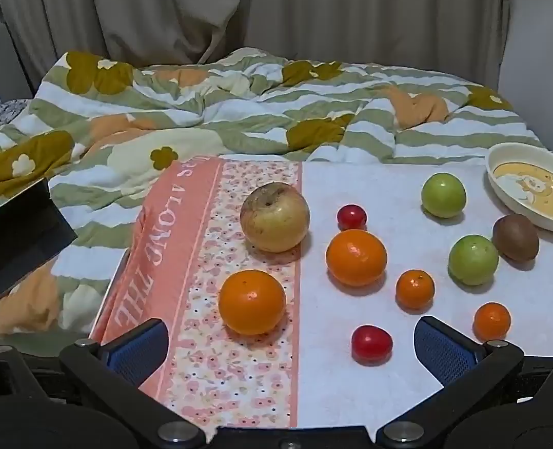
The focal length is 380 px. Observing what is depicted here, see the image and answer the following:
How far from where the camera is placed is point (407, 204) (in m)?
0.465

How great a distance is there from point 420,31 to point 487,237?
1.363m

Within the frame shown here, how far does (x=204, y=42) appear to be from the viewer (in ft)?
4.630

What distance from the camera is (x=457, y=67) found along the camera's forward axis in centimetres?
151.4

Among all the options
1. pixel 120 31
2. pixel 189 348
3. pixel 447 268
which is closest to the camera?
pixel 189 348

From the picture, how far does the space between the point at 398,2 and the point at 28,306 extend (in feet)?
5.306

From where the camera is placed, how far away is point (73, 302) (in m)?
0.643

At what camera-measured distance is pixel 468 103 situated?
1123 millimetres

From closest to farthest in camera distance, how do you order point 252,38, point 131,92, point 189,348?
point 189,348
point 131,92
point 252,38

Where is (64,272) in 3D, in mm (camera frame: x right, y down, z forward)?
(-417, 91, 667)

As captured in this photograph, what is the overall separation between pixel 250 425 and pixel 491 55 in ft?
5.454

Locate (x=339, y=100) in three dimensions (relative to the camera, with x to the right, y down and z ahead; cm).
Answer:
(18.8, -37.7, 111.3)

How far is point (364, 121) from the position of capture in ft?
3.043

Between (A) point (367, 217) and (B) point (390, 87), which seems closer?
(A) point (367, 217)

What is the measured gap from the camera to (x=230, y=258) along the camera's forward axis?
408mm

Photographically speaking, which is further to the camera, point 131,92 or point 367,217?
point 131,92

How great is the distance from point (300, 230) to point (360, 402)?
0.178 metres

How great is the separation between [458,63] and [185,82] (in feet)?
3.933

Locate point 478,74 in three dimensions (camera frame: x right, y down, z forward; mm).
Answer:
(897, -683, 1451)

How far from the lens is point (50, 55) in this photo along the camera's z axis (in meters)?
1.372

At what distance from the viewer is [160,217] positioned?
1.483ft

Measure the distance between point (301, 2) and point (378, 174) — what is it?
1.210 metres

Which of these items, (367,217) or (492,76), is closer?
(367,217)
